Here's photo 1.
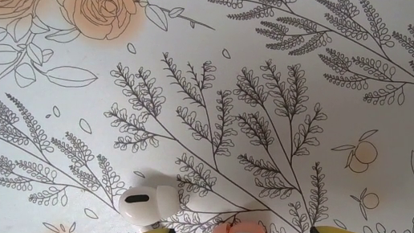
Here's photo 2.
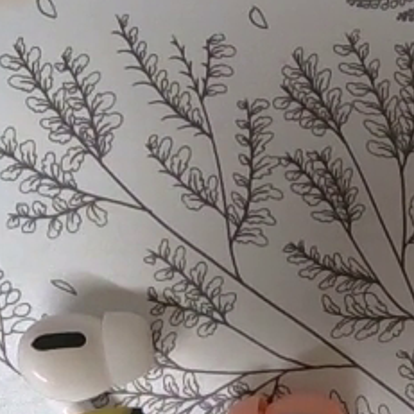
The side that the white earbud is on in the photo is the left.
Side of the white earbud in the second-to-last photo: left.
